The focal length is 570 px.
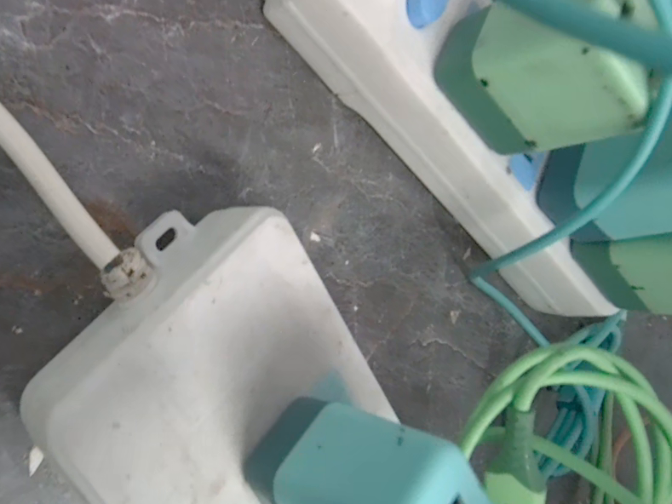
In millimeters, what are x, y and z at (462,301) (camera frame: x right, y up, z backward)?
(46, -18, -251)

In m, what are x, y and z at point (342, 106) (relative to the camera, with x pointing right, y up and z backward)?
(0.000, 0.047, -0.205)

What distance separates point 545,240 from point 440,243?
0.047 meters

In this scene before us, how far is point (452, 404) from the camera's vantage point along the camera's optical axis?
0.246m

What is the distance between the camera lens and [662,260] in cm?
22.5

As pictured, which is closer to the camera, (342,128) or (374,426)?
(374,426)

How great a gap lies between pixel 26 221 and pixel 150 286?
3.5cm

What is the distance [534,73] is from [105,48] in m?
0.116

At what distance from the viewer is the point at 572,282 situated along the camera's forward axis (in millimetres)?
251

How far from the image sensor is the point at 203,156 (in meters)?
0.166

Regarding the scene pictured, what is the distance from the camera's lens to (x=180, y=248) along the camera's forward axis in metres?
0.146

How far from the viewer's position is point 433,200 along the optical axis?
239 millimetres

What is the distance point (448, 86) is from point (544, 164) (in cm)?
6.0

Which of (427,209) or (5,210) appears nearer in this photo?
(5,210)

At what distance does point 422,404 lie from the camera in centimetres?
23.4

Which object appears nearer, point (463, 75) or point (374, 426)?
point (374, 426)

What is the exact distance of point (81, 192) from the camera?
5.47 inches

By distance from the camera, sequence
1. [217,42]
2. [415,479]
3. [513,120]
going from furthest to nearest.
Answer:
[513,120] → [217,42] → [415,479]

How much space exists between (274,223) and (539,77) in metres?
0.083

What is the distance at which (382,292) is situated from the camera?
219mm

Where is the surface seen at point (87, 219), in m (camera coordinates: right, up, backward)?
(-0.059, 0.007, -0.127)

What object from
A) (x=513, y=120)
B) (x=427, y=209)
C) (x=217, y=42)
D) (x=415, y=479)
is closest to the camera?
(x=415, y=479)

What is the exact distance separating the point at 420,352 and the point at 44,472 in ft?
0.472
